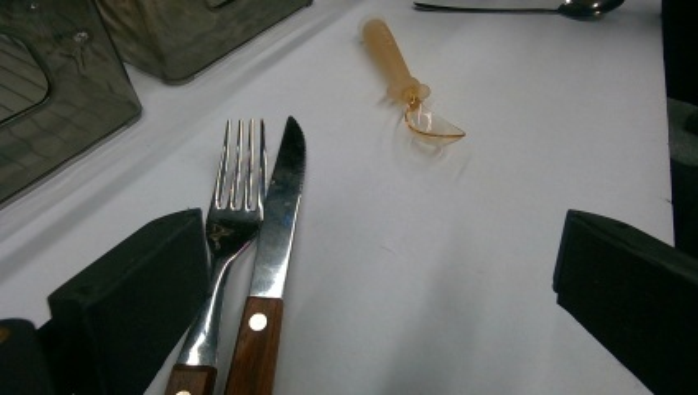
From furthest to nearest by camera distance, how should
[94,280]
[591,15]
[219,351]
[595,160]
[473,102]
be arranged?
[591,15]
[473,102]
[595,160]
[219,351]
[94,280]

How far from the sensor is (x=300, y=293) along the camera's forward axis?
13.7 cm

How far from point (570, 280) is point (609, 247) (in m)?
0.014

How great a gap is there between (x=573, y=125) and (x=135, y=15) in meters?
0.252

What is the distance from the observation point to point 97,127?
6.71 inches

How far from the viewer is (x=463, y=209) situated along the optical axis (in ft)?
0.554

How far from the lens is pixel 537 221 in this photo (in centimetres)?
16.8

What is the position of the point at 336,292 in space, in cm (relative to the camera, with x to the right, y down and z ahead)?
(-0.5, 3.6, 13.8)

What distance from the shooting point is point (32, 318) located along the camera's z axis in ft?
0.393

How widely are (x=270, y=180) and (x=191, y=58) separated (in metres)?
0.100

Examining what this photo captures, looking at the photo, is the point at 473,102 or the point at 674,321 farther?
the point at 473,102

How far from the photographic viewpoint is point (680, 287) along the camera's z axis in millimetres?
59

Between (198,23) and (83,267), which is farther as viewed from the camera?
(198,23)

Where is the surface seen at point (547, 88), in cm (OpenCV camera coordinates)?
(13.4, -7.4, 24.0)

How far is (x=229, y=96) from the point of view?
0.207 meters

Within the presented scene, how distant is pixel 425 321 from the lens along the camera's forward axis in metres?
0.134

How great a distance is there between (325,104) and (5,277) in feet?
0.527
